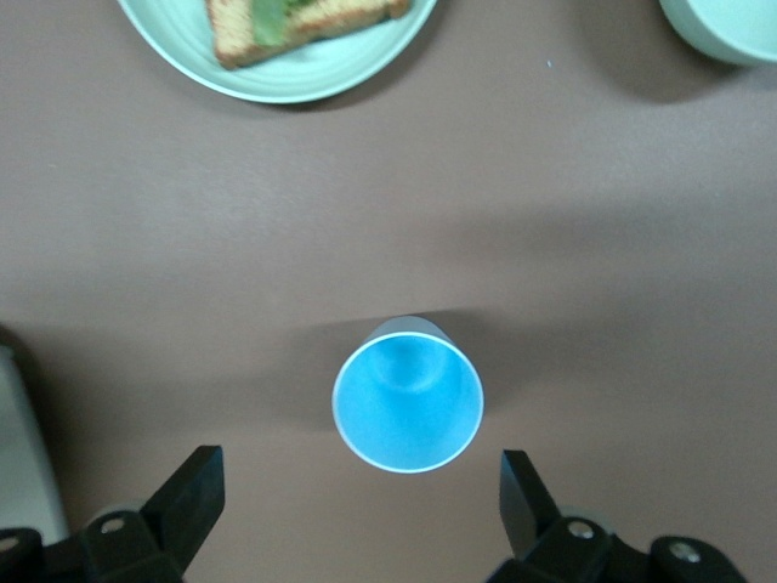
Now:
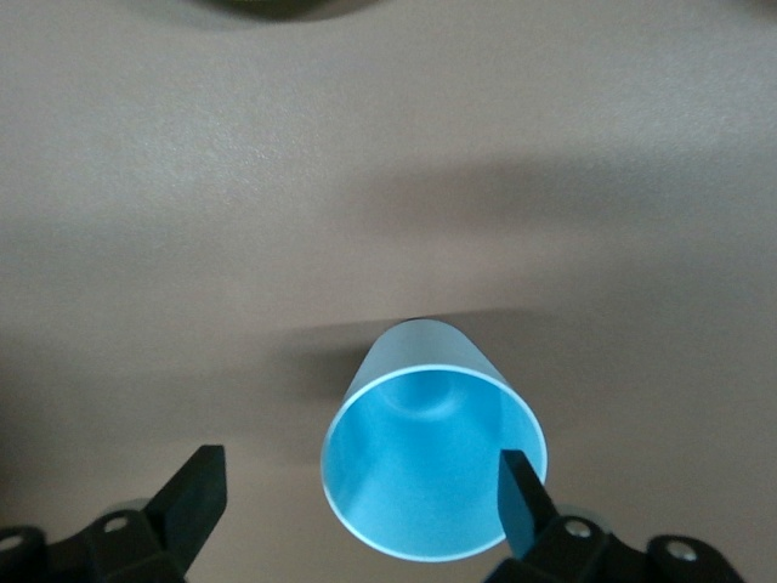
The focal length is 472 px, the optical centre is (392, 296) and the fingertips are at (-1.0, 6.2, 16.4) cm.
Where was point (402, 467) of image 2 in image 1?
[389, 415]
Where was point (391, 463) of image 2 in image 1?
[381, 415]
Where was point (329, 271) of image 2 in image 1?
[340, 282]
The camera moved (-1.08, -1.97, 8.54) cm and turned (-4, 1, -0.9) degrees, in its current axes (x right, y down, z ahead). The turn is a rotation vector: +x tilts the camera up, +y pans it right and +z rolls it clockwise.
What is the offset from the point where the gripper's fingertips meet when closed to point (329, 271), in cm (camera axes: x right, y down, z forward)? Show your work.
In image 1: (340, 282)
Lens distortion: small
Without the rotation = (340, 282) rotated by (4, -1, 0.9) degrees = (332, 248)
Parallax in y = 248 - 271 = -23 px
Pixels from centre = 248 - 296 = -48 px
Depth = (focal length × move down - pixels from centre × move ahead) / parallax = (472 × (-1.97) - (-48) × 8.54) / (-23) = (-929.84 - (-409.92)) / (-23) = -519.92 / (-23) = 22.6 cm
Right of the camera = (x - centre x) × depth / focal length = (329 - 392) × 22.6 / 472 = -3.0 cm
Down from the camera = (y - centre y) × depth / focal length = (271 - 296) × 22.6 / 472 = -1.2 cm
From the fingertips = (right, down, depth) - fingertips = (-3.0, -1.2, 22.6) - (-1.0, 6.2, 16.4) = (-2.0, -7.4, 6.2) cm
Would closing now pinch that exact spot? no
